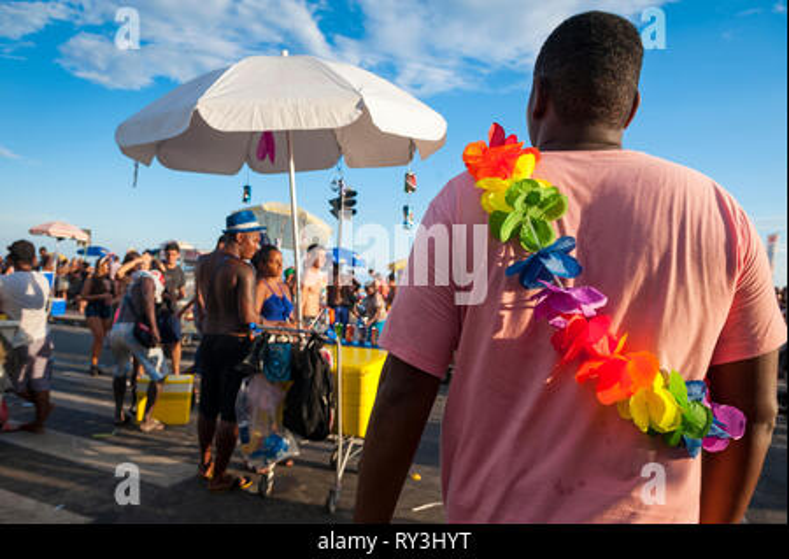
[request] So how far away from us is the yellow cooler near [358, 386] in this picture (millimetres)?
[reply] Depth: 3727 mm.
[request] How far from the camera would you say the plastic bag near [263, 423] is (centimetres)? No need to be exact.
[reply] I'd estimate 379 cm.
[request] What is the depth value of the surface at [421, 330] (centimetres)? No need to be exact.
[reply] About 152 cm from the camera.
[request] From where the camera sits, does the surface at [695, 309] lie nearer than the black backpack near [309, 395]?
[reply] Yes
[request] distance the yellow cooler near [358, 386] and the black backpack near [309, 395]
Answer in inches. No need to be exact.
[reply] Just about 14 in.
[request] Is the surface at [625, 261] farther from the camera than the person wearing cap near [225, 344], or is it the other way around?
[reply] My answer is the person wearing cap near [225, 344].
